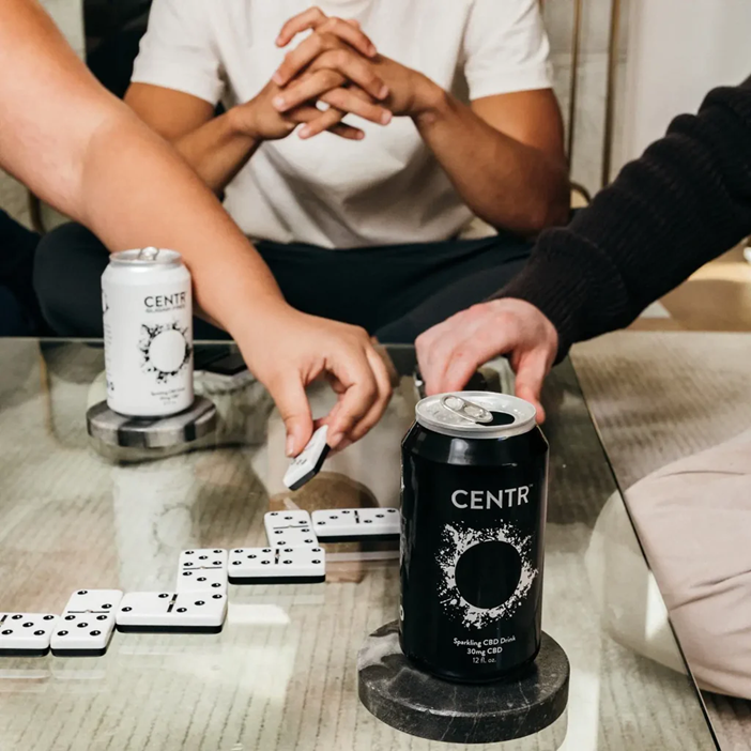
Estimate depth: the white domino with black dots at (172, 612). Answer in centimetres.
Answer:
78.3 centimetres
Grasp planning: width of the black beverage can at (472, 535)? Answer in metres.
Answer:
0.064 metres
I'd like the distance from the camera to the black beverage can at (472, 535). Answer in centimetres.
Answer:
67.3 centimetres
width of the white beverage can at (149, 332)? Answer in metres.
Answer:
0.061 metres
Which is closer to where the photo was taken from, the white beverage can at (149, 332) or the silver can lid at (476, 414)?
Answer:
the silver can lid
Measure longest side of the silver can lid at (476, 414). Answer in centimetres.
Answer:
5.4 centimetres
